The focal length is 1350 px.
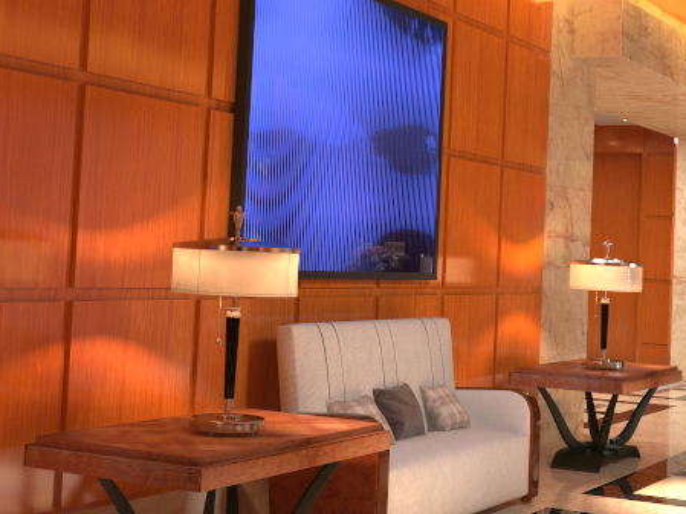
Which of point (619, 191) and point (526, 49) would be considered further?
point (619, 191)

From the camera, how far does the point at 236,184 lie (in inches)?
230

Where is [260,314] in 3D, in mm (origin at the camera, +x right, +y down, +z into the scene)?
(-369, 254, 6125)

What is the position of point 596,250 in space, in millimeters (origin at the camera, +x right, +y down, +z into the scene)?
(3323, -93, 17674)

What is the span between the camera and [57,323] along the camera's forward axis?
495cm

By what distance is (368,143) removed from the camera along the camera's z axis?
683 centimetres

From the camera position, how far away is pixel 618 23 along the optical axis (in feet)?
31.1

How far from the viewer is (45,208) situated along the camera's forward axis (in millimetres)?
4863

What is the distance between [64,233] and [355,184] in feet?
6.83

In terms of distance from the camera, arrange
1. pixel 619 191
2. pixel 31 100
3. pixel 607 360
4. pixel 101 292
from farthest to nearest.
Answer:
pixel 619 191
pixel 607 360
pixel 101 292
pixel 31 100

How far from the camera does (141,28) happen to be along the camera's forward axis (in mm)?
5281

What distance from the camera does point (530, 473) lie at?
7058mm

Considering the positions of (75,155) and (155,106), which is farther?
(155,106)

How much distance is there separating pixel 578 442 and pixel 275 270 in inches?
169

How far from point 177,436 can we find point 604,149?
43.5 ft

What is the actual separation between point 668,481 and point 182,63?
4.19 metres

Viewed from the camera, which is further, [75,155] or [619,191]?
[619,191]

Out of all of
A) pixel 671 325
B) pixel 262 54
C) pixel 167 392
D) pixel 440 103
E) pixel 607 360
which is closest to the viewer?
pixel 167 392

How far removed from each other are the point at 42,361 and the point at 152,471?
78cm

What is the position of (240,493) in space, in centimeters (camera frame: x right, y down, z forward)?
(-45, 105, 614)

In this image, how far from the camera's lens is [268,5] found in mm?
5965

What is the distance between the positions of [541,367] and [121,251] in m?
3.83

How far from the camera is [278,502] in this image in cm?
582
